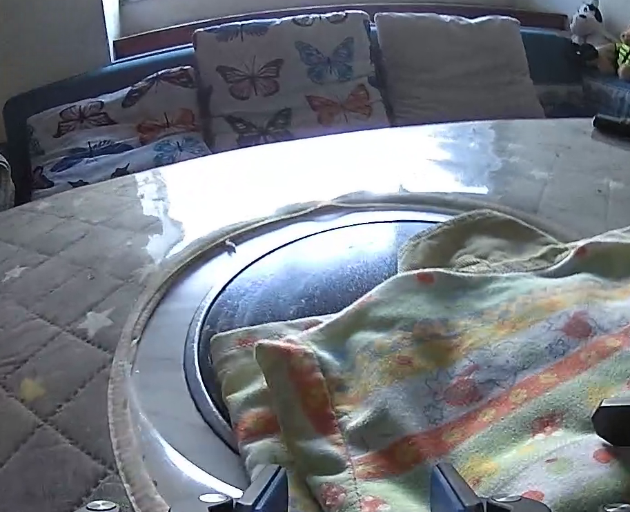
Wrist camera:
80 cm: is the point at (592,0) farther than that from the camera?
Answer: Yes.
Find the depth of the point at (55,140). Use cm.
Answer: Around 154.2 cm.
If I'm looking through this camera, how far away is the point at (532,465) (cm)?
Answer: Around 15.1 cm.
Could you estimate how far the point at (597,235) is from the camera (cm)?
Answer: Around 32.2 cm.
